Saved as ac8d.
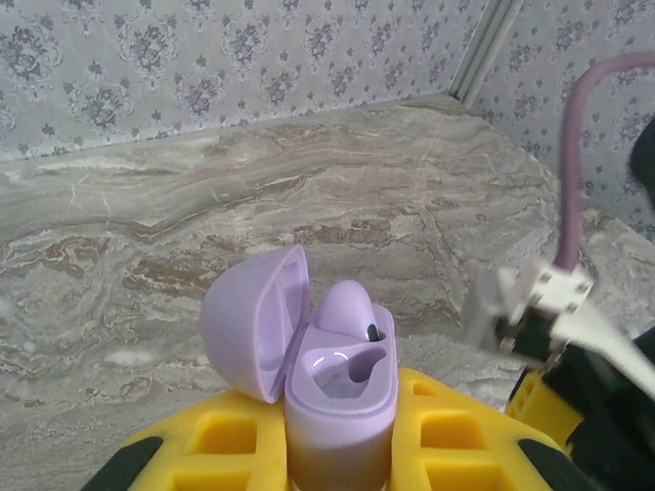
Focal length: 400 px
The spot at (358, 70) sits 64.0 cm from the camera.
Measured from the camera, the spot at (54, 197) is 39.4 cm away.
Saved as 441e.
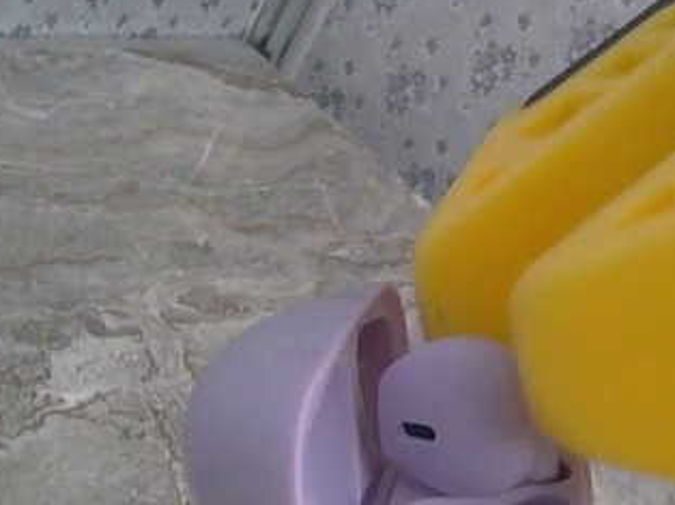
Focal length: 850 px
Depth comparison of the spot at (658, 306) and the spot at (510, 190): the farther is the spot at (510, 190).
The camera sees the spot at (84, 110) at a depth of 54.4 cm.
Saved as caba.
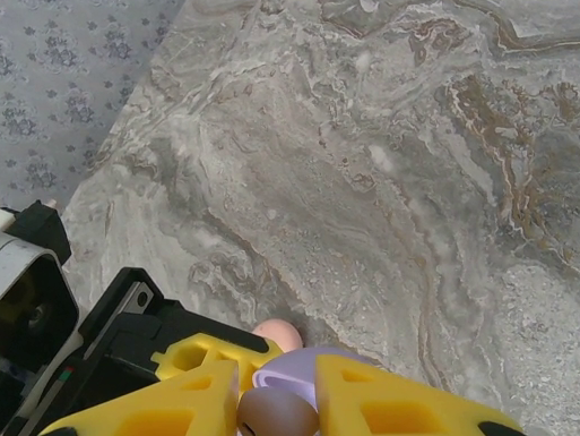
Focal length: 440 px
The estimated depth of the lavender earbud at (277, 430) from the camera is 8.9 cm.
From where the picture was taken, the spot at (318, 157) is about 41.6 cm away.
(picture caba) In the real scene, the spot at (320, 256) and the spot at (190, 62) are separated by 36.2 cm, point to point.
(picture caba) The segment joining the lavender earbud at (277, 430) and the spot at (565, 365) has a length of 24.4 cm.
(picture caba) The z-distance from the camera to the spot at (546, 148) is 31.1 cm.
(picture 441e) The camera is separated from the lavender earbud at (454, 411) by 7.7 cm.
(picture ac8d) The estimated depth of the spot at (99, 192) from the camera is 41.1 cm.
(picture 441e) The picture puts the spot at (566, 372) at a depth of 6.4 cm.
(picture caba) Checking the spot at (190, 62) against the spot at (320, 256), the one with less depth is the spot at (320, 256).
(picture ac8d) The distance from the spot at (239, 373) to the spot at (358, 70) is 65.1 cm.
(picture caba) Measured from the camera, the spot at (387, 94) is 39.9 cm away.
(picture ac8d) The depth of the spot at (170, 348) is 31.9 cm.
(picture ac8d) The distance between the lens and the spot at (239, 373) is 6.7 cm.
